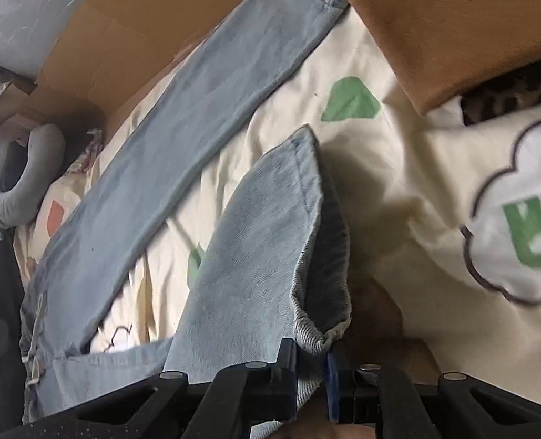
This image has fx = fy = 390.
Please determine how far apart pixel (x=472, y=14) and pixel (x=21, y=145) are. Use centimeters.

107.1 cm

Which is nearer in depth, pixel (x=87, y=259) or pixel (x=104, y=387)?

pixel (x=104, y=387)

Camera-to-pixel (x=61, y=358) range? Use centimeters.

57.2 cm

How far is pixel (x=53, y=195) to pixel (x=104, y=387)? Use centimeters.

51.2 cm

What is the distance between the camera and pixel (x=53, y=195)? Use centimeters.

79.3 cm

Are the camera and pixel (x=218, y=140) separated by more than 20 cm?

yes

